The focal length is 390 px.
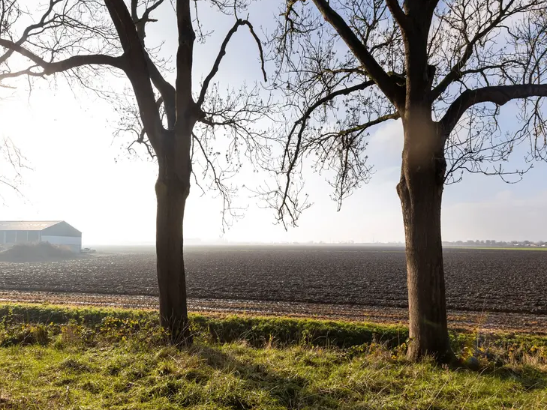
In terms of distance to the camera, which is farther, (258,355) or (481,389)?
(258,355)

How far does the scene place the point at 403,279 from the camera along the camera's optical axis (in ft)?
113

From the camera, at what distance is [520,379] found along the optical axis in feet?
19.8

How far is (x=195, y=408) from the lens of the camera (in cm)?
431

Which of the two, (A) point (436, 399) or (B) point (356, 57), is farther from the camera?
(B) point (356, 57)

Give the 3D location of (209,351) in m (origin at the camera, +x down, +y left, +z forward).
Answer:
(2.66, 1.17, 6.81)

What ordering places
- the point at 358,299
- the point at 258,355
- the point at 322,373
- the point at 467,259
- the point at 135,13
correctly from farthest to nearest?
the point at 467,259 → the point at 358,299 → the point at 135,13 → the point at 258,355 → the point at 322,373

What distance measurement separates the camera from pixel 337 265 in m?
53.7

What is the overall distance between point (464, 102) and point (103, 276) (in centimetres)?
3560

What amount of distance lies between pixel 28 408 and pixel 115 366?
2.33 m

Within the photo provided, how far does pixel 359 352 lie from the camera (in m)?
8.00

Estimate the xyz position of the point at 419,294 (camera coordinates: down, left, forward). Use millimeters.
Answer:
(1616, -2567, 7194)

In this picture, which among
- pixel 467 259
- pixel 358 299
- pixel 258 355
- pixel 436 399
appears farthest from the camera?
pixel 467 259

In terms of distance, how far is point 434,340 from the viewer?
6.98 metres

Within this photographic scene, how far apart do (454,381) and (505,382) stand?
0.75m

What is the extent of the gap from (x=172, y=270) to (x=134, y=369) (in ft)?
7.82

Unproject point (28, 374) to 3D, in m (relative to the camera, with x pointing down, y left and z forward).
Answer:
(2.46, 3.56, 5.15)

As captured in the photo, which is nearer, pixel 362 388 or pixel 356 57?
pixel 362 388

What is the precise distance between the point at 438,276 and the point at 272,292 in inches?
796

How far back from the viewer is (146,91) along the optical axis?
26.0 feet

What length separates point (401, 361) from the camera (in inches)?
268

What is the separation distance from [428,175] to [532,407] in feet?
12.5

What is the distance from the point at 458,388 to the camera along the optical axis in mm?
5181
